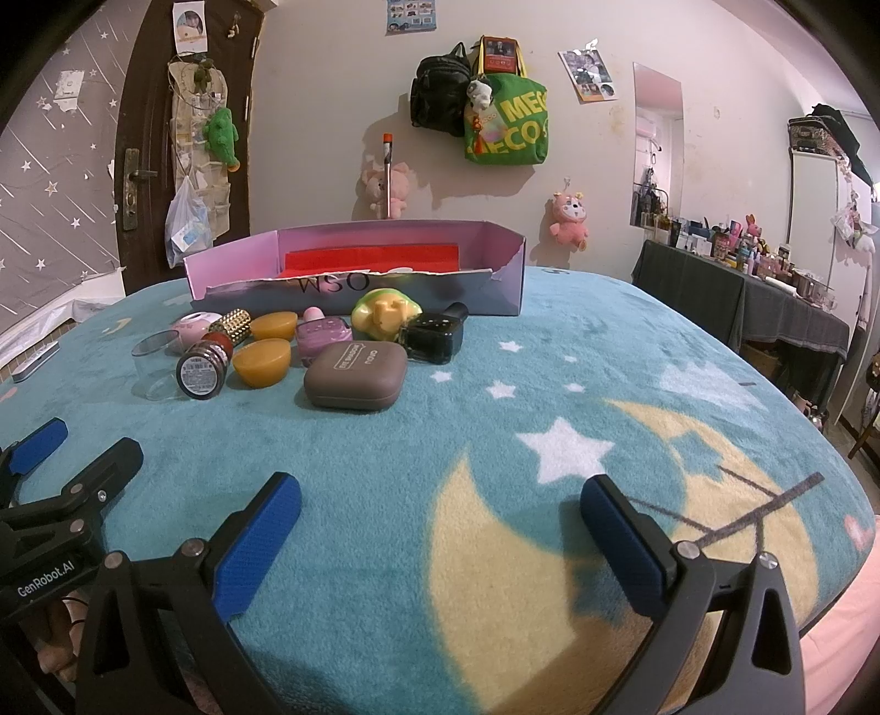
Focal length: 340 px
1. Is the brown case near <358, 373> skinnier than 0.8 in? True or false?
false
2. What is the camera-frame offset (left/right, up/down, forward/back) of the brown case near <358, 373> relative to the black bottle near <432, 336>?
left: 1.3 in, down: 0.9 in and back: 1.7 in
